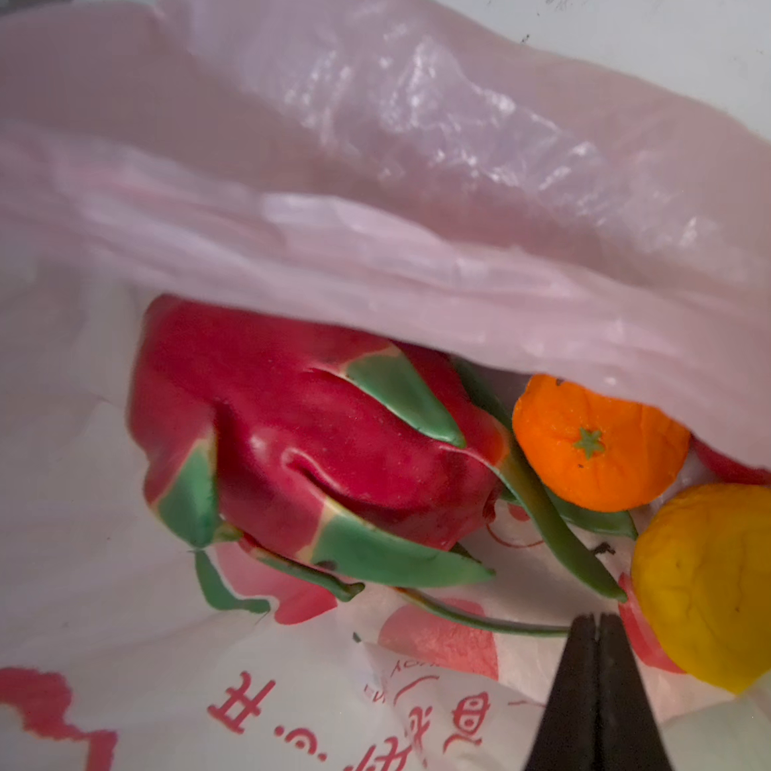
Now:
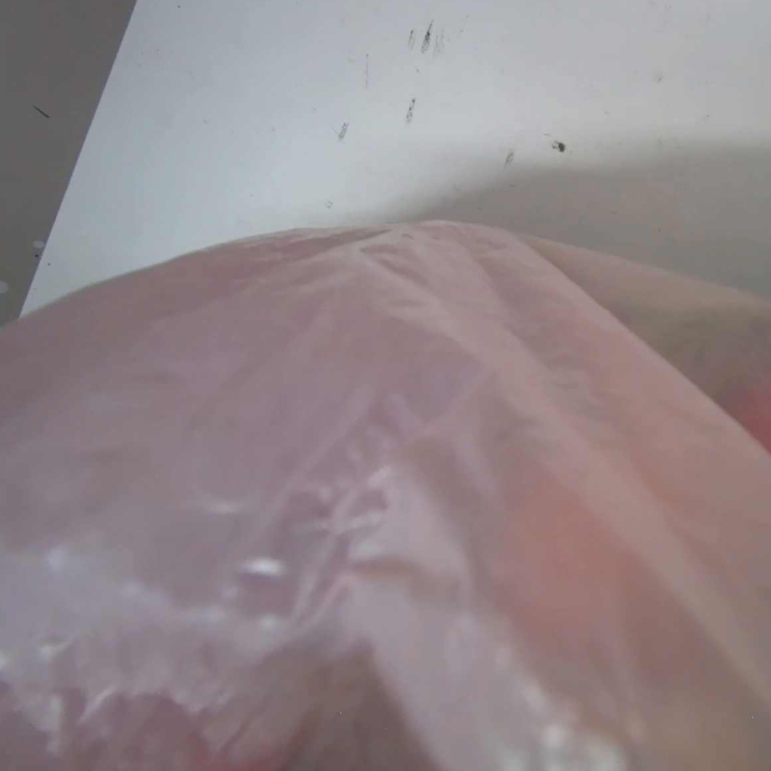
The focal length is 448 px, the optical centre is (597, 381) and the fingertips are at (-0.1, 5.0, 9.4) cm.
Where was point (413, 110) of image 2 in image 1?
[529, 37]
